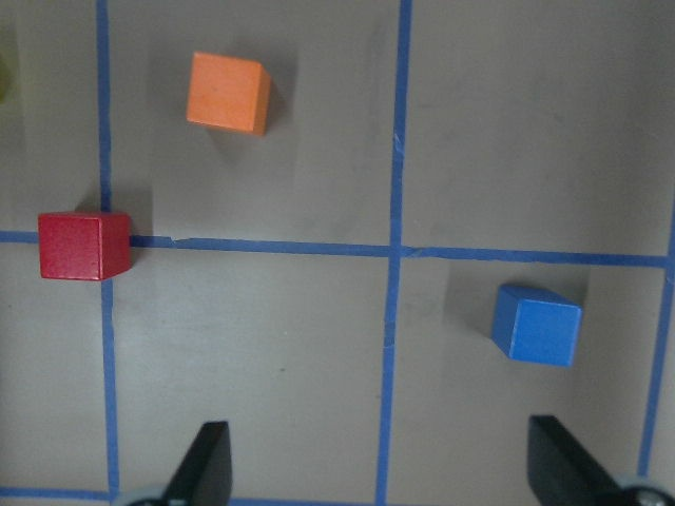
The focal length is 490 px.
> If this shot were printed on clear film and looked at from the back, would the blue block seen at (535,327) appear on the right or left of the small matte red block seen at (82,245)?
left
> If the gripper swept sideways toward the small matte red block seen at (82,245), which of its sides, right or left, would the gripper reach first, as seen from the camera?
right
